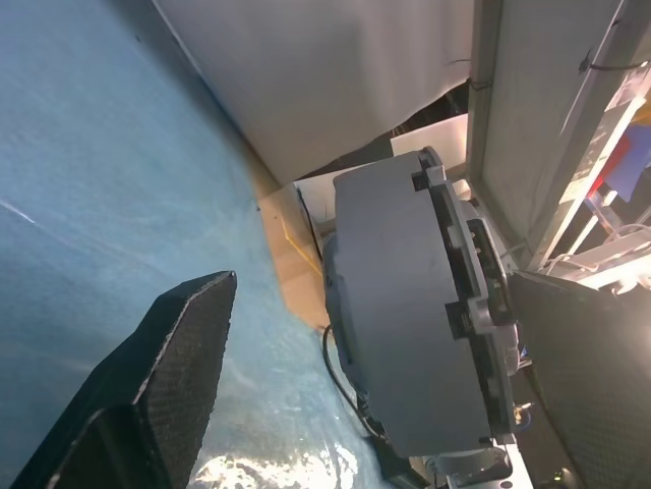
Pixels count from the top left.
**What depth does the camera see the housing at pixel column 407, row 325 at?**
9.8 cm

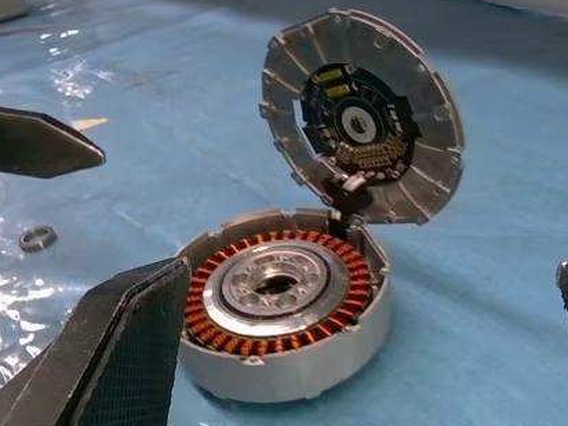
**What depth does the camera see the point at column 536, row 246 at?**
26.0 cm

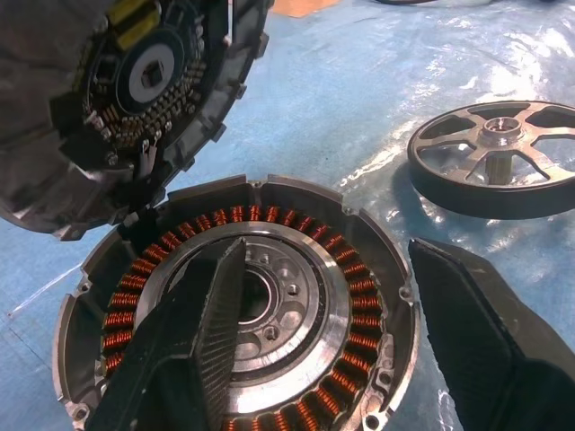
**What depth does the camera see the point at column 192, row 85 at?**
10.6 cm

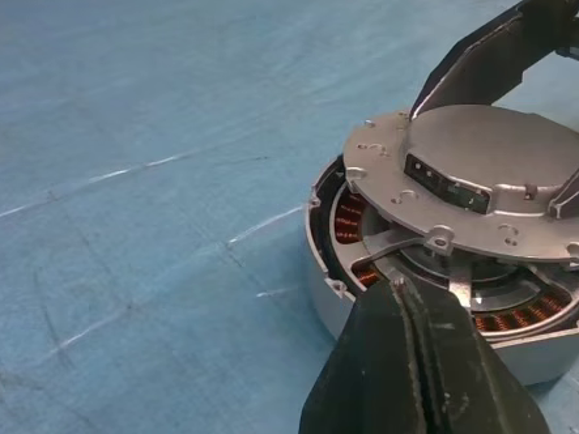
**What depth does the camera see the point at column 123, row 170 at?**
22.7 cm

